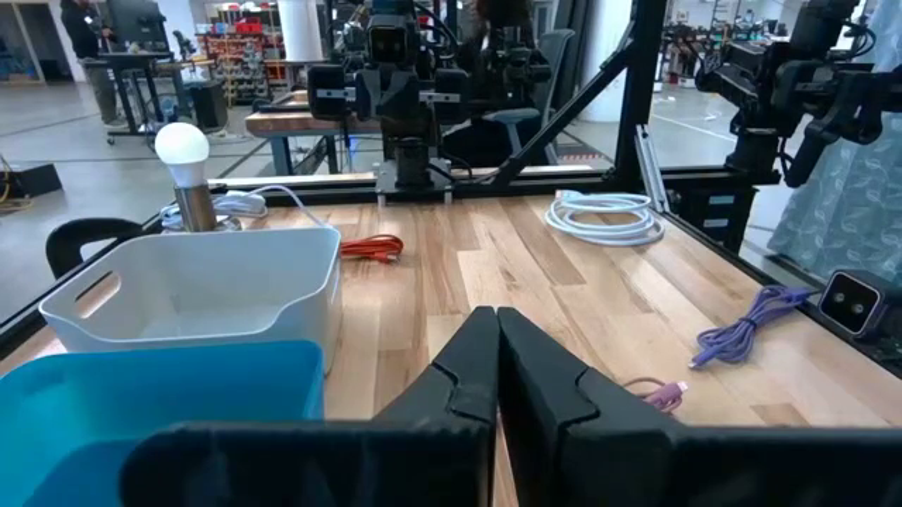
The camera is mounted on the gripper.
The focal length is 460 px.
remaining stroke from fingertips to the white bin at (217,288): 32.4 centimeters
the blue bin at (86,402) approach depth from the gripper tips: 15.3 centimeters
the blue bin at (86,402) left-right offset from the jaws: Left 25.6 centimeters
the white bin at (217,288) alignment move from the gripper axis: Left 25.1 centimeters, down 13.0 centimeters
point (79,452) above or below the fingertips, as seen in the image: Below
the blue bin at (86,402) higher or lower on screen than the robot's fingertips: Lower
